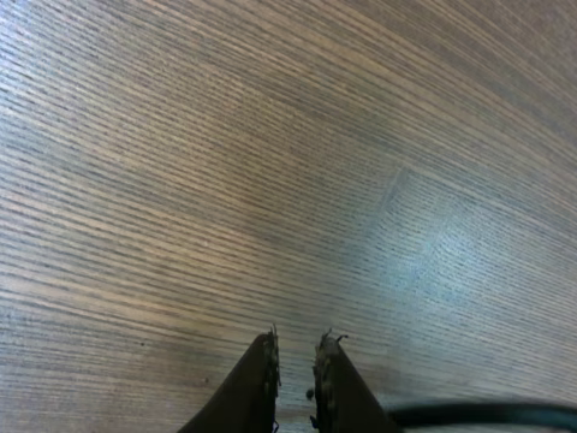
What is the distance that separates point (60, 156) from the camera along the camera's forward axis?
4.99 inches

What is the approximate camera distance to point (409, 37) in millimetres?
154

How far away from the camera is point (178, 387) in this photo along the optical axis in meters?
0.160

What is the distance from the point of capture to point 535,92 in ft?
0.594

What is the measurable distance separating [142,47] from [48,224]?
0.215 ft

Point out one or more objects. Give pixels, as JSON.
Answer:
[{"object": "black cable", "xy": [493, 415]}]

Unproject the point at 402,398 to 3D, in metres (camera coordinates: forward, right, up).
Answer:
(0.202, 0.060, -0.096)

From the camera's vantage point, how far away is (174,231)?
0.144m

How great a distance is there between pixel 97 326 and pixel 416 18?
0.170 meters

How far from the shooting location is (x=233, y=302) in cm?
15.8

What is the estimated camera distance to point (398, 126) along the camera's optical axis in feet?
0.532

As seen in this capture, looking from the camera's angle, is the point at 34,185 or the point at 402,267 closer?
the point at 34,185

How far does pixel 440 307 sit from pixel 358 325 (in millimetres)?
47

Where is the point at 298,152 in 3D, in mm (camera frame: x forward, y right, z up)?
(151, 4, 25)

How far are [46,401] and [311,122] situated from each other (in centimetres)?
14.3

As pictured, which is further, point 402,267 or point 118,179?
point 402,267

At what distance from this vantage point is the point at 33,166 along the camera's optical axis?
125 mm

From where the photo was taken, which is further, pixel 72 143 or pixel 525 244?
pixel 525 244
